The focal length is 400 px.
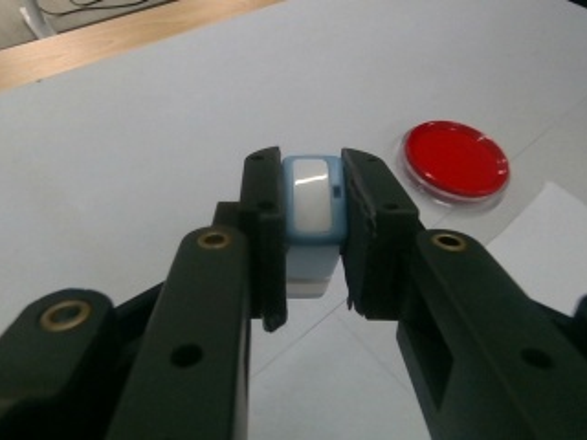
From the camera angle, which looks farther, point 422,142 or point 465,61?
point 465,61

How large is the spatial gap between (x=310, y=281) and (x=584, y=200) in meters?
0.28

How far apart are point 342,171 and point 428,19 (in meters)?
0.43

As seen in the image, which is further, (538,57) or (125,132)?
(538,57)

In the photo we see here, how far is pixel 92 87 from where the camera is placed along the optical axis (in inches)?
12.38

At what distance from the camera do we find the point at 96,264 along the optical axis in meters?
0.22

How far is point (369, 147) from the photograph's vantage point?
1.010 ft

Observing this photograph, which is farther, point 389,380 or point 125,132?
point 125,132

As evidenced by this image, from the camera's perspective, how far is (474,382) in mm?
57

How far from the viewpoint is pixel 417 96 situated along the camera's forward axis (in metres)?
0.36

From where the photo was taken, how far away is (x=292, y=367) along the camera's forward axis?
19.9 cm

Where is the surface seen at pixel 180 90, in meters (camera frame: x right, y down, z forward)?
(-0.093, -0.107, 0.324)

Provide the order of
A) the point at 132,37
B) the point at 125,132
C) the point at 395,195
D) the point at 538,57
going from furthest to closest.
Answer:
the point at 538,57 → the point at 132,37 → the point at 125,132 → the point at 395,195

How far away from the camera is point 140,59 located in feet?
1.14

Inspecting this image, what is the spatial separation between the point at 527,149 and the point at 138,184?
304 mm

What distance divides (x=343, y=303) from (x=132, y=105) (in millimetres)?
222

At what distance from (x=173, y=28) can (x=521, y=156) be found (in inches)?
14.12

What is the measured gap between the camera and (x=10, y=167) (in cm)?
25.5

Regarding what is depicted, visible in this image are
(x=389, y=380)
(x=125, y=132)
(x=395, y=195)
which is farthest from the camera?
(x=125, y=132)

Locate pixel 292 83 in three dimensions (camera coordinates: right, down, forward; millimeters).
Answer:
(-1, -120, 349)

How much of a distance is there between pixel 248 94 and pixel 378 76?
0.416 feet

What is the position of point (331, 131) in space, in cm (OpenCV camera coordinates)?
(2.9, -7.0, 31.4)

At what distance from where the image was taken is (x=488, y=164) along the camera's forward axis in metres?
0.29
